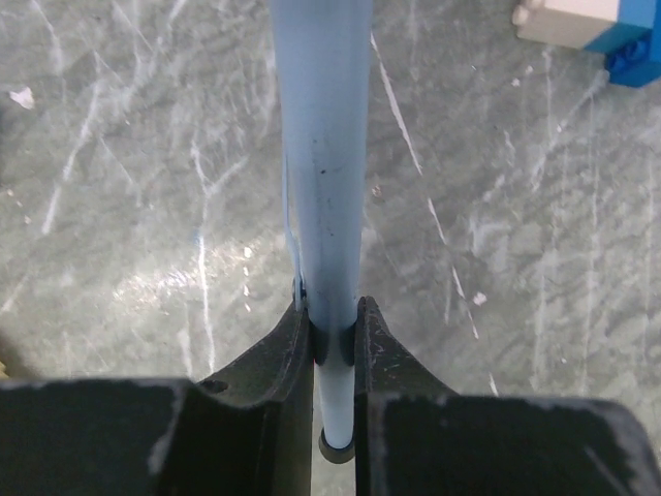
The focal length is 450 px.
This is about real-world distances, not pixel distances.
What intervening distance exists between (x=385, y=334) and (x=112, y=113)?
202 millimetres

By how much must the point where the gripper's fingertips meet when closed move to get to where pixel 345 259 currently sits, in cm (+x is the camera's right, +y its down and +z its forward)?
(0.0, -1.6, -5.3)

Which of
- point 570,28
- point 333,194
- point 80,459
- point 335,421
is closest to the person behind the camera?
point 80,459

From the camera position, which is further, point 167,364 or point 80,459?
point 167,364

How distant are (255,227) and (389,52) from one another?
4.69 inches

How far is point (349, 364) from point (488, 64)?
7.56 inches

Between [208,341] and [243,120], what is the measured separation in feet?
0.385

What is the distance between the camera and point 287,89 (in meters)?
0.068

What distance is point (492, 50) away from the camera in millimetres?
241

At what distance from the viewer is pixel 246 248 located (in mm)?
238

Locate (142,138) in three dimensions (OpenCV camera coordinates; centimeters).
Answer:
(-9.7, -5.6, 23.7)

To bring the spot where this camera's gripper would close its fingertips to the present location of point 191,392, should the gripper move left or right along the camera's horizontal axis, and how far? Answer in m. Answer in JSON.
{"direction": "left", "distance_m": 0.016}

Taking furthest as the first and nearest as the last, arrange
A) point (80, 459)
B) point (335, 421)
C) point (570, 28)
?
point (570, 28) > point (335, 421) > point (80, 459)

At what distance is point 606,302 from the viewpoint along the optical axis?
0.242 metres

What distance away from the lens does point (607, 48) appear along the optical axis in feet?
0.767

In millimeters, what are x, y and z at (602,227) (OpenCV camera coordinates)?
(154, -11, 242)

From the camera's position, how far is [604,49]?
23.6 centimetres

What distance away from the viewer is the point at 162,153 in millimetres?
237

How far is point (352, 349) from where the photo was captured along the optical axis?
127mm

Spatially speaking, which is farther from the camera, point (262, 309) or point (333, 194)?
point (262, 309)

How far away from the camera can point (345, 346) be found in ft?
0.409

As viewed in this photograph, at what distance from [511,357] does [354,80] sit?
0.714 ft

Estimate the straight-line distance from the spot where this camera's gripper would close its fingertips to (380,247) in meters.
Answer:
0.095

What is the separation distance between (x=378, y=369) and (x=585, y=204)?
21.3 cm

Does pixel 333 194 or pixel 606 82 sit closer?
pixel 333 194

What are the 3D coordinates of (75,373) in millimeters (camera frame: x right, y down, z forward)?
(-130, 64, 235)

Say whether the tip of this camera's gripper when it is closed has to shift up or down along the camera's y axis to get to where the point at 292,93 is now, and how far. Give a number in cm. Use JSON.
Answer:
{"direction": "up", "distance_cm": 4.2}
